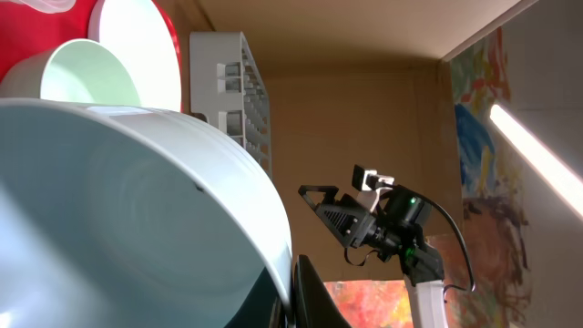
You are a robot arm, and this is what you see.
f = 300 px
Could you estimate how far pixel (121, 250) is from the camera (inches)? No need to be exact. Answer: 5 in
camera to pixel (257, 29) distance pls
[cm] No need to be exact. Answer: 77 cm
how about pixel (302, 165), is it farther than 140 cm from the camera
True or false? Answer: false
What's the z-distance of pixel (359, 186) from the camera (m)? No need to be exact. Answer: 0.51 m
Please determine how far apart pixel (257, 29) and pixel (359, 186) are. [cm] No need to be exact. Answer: 51 cm
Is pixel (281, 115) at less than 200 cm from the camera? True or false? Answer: true
